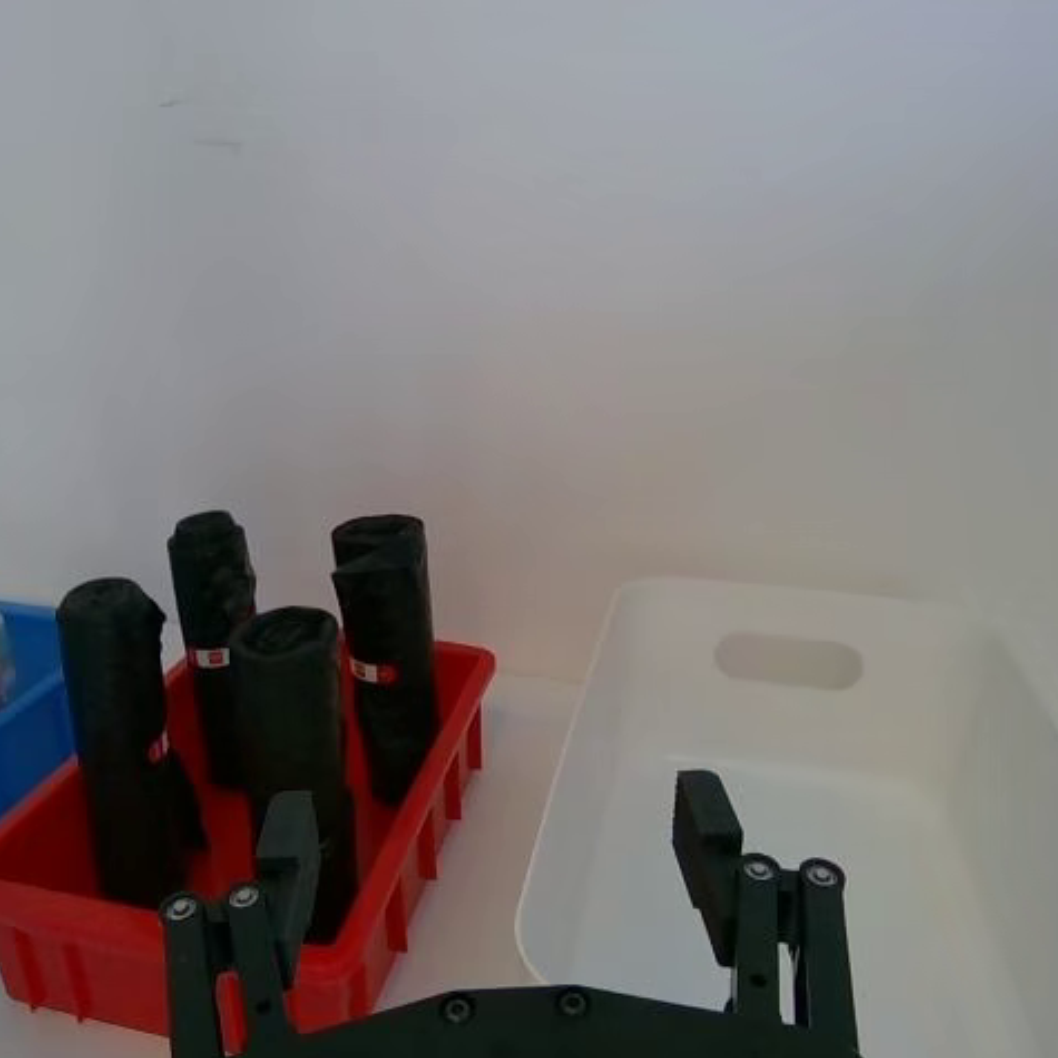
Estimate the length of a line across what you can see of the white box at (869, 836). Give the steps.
Real size ≈ 19.0 cm
Edge pixels: (855, 980), (894, 599)
Size in pixels = sqrt((894 - 855)^2 + (980 - 599)^2) = 383 px
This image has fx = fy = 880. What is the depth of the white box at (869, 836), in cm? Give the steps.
Depth = focal length * real size / size in pixels = 880 * 19.0 / 383 = 43.7 cm
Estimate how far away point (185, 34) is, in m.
0.526
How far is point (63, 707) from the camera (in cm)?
49.5
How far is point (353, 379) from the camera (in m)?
0.579
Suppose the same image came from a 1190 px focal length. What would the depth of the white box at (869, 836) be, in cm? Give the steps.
Depth = focal length * real size / size in pixels = 1190 * 19.0 / 383 = 59.0 cm
